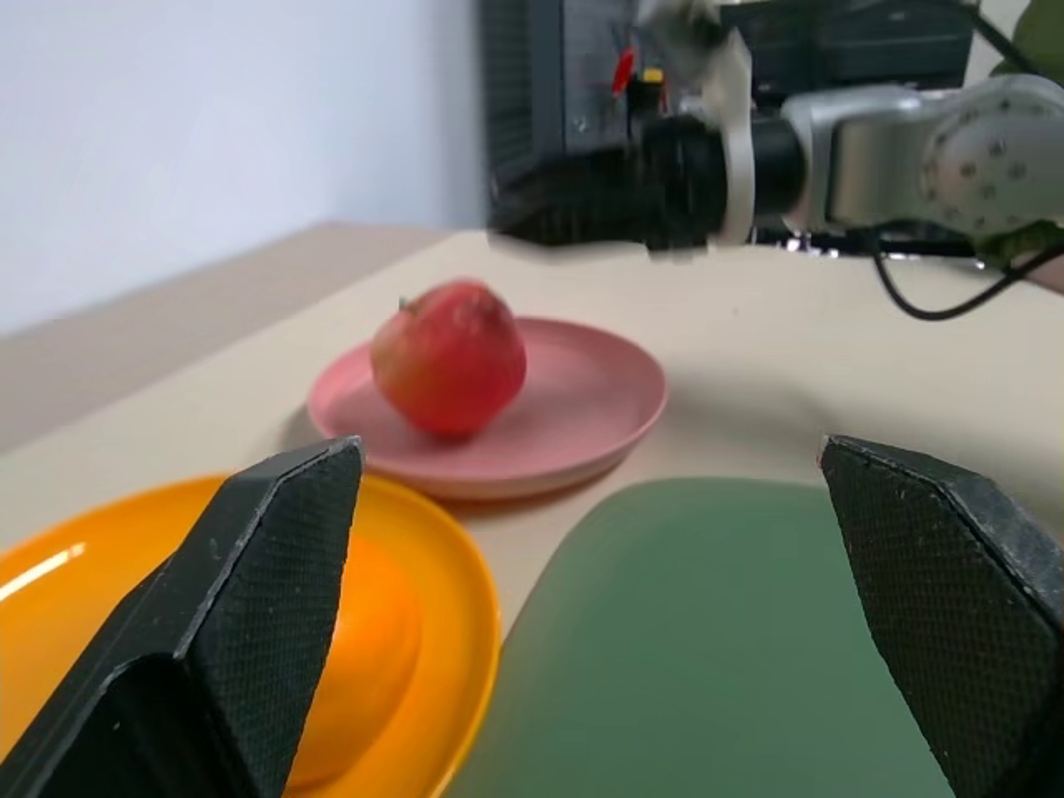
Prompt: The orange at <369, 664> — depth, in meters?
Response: Approx. 0.183 meters.

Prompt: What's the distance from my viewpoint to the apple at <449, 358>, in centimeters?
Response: Approx. 30.1 centimeters.

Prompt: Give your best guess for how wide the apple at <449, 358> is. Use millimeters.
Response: Approx. 74 millimeters.

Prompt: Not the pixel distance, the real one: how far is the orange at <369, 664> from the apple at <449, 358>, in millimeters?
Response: Approx. 151 millimeters.

